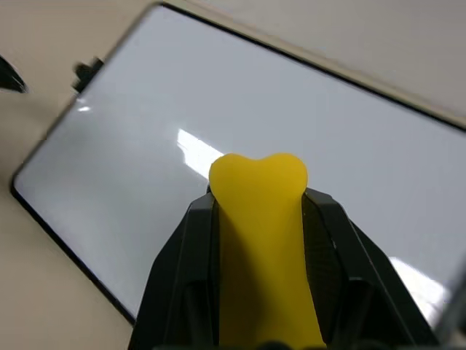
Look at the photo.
Let me know the depth of the spot at pixel column 316, row 235.
A. 13.5 centimetres
B. 23.8 centimetres
C. 7.6 centimetres
D. 42.0 centimetres
=> C
camera to the eraser at pixel column 262, row 232 distance pls
A. 5.9 centimetres
B. 8.9 centimetres
C. 3.9 centimetres
=> B
Depth reading at the spot at pixel column 283, row 273?
A. 1.5 centimetres
B. 2.7 centimetres
C. 8.6 centimetres
D. 4.8 centimetres
=> C
how far is the eraser at pixel column 262, row 232 from the spot at pixel column 283, row 273 in real life
A. 1.3 centimetres
B. 5.0 centimetres
C. 2.6 centimetres
D. 9.7 centimetres
=> A
What distance separates the spot at pixel column 283, row 220 from the camera?
A. 17.9 centimetres
B. 9.0 centimetres
=> B
